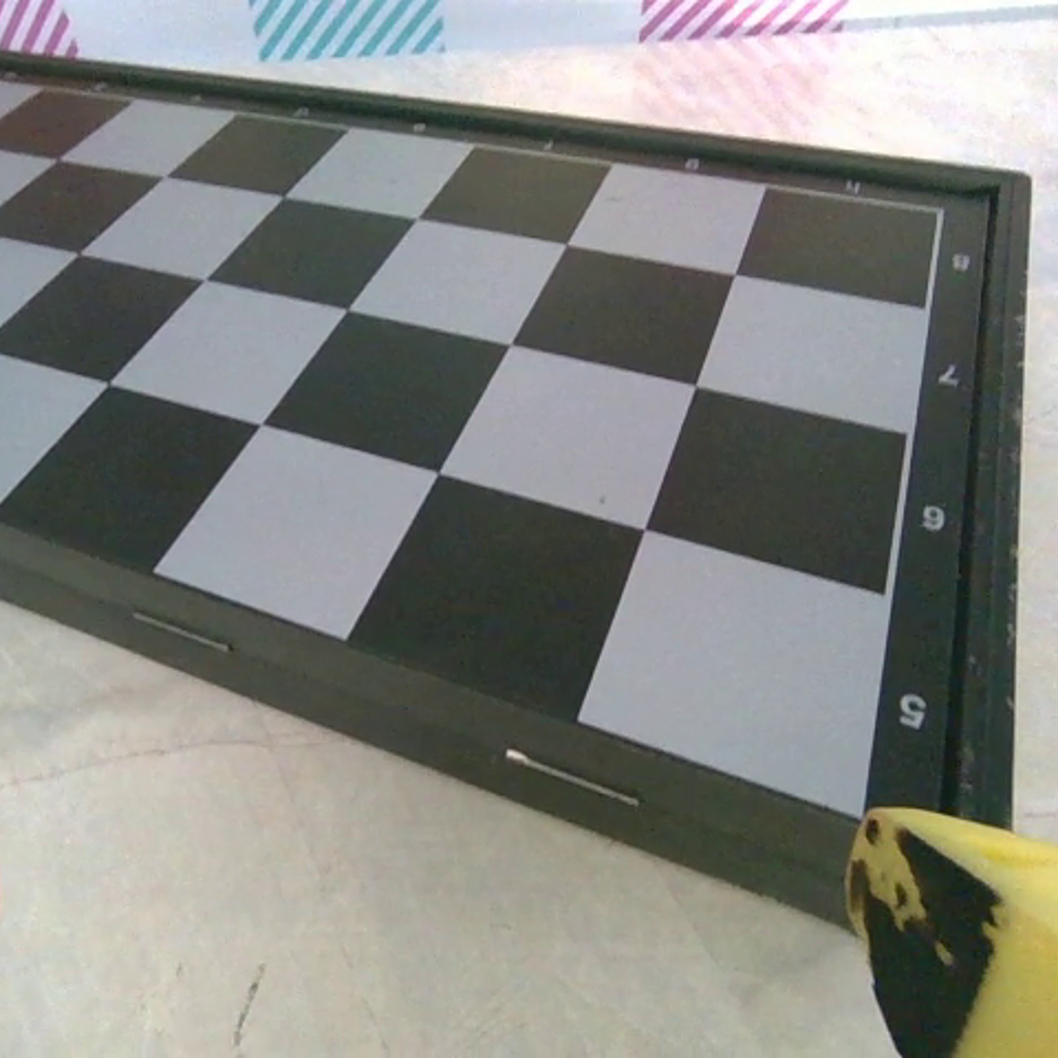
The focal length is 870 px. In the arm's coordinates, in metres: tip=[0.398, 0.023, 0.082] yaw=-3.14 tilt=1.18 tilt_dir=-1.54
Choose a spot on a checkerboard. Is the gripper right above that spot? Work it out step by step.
Checkerboard: pixel (373, 375)
Where the gripper would land: (447, 1011)
Gap right in the picture ≈ -0.011 m
Gap up in the picture ≈ 0.113 m
Picture right, in the arm's axes = (cos(yaw), sin(yaw)) = (cos(-3.14), sin(-3.14)) = (-1.000, -0.002)
Picture up, in the arm's axes = (-sin(yaw), cos(yaw)) = (0.002, -1.000)
Move = gap right × picture right + gap up × picture up = -0.011 × (-1.000, -0.002) + 0.113 × (0.002, -1.000) = (0.011, -0.113) m
Goal = tip + move = (0.398, 0.023) + (0.011, -0.113) = (0.409, -0.090) m
Length of the move = √(0.011² + (-0.113)²) = 0.114 m
Lined up (within 0.02 m)? 0.114 ≥ 0.02, so no
